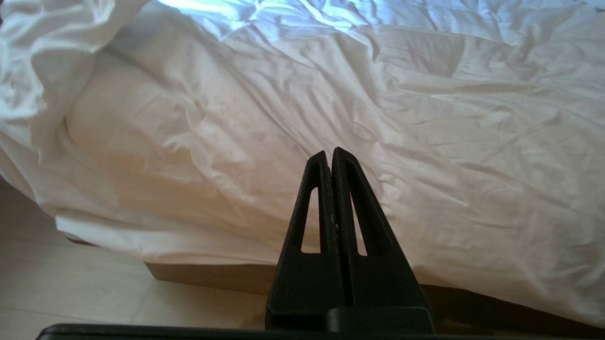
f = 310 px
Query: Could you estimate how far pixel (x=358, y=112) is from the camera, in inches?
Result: 17
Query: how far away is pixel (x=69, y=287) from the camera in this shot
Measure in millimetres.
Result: 861
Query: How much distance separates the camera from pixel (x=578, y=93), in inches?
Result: 18
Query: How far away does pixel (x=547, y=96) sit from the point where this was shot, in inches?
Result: 17
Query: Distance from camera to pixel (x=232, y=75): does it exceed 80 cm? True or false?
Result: False.
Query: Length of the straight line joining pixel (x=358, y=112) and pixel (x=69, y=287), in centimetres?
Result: 93
